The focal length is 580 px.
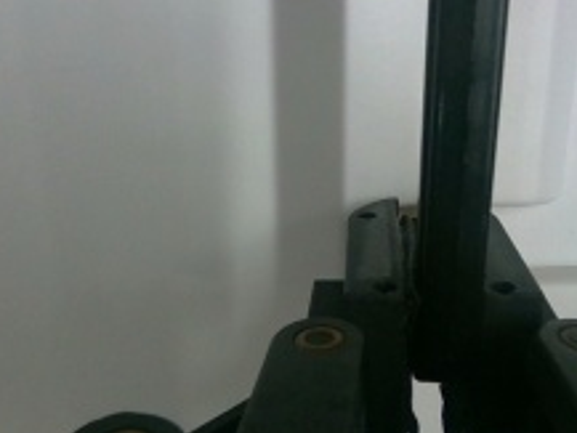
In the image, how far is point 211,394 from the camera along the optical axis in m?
0.180

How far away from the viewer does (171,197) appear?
172mm

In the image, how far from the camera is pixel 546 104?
0.161m

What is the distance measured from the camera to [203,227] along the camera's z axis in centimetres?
17.2

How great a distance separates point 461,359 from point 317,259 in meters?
0.095

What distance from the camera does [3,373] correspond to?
18.5cm

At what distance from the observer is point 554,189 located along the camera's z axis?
6.55 inches

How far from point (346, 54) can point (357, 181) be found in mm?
36

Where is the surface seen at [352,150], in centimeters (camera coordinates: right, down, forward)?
(1.9, -1.9, 16.5)

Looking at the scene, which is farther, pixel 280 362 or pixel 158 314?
pixel 158 314

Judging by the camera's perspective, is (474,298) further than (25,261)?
No

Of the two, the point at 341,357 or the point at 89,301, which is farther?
the point at 89,301

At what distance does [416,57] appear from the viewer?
15.8 centimetres

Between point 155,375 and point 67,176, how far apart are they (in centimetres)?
6.4

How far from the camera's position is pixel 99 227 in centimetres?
17.5

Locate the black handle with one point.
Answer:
(463, 112)

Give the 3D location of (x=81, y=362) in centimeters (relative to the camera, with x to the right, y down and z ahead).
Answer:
(-6.2, 4.4, 18.2)
